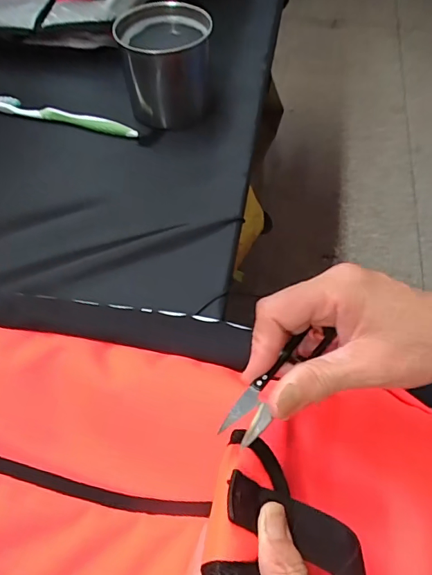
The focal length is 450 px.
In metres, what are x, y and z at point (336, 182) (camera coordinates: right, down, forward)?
(0.407, -0.353, 1.513)

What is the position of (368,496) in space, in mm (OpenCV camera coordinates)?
(96, 132, 279)

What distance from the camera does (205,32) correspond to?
480 mm

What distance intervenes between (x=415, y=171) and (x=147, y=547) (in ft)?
5.240

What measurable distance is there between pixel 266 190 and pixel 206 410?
1265mm

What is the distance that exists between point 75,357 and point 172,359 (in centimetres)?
7.0

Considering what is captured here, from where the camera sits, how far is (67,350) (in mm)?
328

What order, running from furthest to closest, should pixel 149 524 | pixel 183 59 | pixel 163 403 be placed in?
1. pixel 183 59
2. pixel 163 403
3. pixel 149 524

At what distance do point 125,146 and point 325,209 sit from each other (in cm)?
105.2

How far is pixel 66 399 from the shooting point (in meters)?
0.311

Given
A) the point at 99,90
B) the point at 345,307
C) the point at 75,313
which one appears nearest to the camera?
the point at 345,307

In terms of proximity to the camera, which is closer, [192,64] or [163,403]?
[163,403]

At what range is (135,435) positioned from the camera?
0.997 feet

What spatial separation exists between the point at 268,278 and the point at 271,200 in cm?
29.6

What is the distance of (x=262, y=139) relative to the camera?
1.050 m

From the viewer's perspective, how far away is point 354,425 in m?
0.292

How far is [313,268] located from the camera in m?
1.374

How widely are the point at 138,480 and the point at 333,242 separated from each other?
120.6cm

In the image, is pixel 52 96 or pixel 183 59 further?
pixel 52 96

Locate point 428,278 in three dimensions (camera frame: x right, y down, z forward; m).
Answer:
(0.631, -0.027, 1.324)

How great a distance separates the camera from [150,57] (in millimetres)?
458

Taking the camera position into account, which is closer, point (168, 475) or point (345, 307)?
point (345, 307)

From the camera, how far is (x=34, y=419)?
1.003 feet
